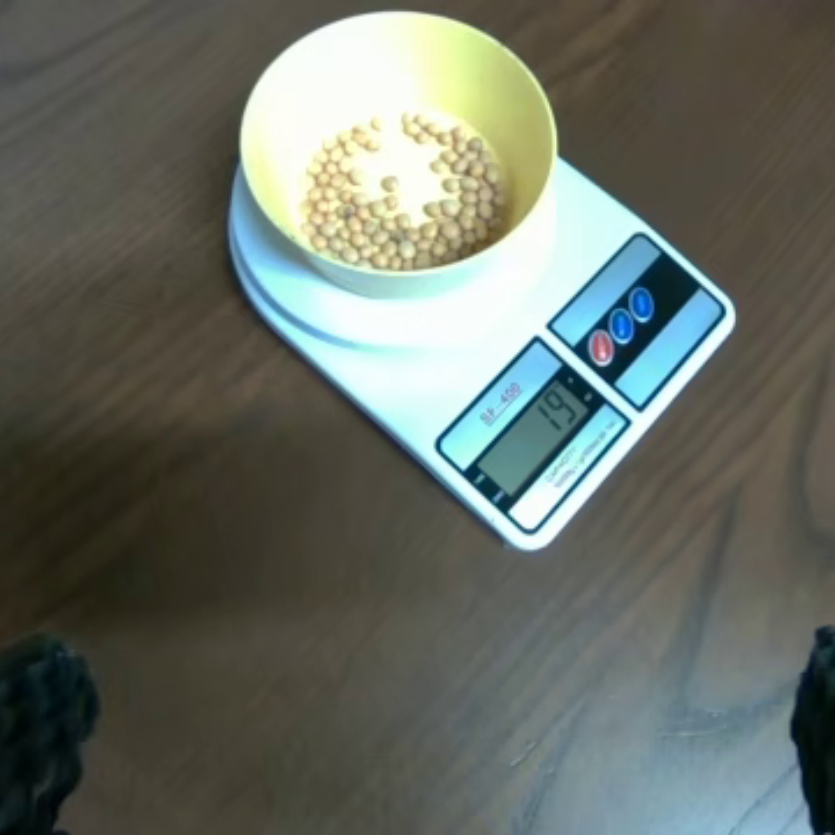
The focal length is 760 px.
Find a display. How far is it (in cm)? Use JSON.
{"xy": [550, 418], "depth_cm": 31.7}
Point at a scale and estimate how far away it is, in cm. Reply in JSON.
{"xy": [520, 372], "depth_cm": 32.0}
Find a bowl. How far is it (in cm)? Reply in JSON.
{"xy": [386, 66], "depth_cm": 31.6}
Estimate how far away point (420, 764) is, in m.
0.287
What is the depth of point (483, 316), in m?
0.319
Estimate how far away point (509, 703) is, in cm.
29.6
